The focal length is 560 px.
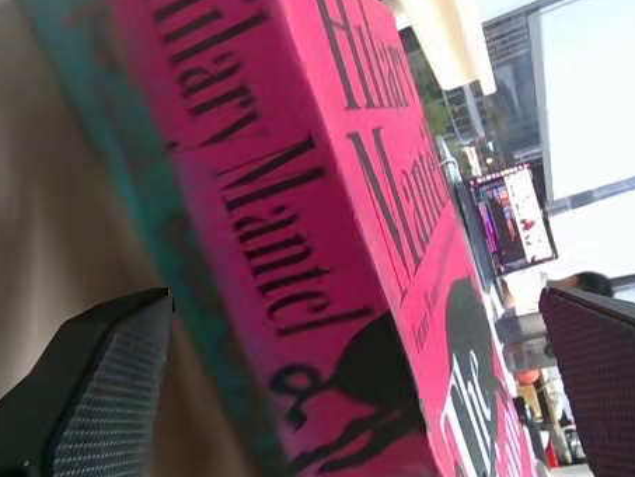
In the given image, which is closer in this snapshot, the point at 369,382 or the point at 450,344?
the point at 369,382

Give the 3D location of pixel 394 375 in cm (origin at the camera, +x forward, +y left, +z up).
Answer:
(10.6, -1.5, -2.6)

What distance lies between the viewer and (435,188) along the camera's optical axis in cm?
20.1

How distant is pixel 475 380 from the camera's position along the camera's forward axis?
16.6 centimetres

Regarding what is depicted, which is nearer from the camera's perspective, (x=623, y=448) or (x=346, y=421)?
(x=623, y=448)

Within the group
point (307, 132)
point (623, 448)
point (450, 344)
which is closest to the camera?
point (623, 448)

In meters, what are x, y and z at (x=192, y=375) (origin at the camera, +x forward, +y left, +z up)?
(0.133, 0.030, -0.033)

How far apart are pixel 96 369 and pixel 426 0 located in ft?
1.186

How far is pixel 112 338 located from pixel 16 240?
1.94 inches

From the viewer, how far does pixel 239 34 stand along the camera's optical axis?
0.098 meters

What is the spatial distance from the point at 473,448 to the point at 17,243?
11.5 centimetres

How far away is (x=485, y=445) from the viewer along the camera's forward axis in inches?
5.97

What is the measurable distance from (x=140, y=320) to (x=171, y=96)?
0.047 meters

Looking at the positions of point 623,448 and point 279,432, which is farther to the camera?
point 279,432

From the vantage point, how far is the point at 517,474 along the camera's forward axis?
0.636 ft

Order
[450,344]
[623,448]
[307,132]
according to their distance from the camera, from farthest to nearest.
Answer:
[450,344]
[307,132]
[623,448]

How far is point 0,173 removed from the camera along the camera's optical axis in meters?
0.112

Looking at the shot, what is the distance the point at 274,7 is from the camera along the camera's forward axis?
9.5 centimetres

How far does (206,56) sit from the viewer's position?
10.3cm

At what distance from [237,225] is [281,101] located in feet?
0.088

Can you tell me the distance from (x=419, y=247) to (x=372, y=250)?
4.3 centimetres

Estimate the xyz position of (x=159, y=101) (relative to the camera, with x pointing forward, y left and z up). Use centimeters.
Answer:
(11.2, 3.2, 2.8)

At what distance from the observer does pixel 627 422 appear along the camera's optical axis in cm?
7.7
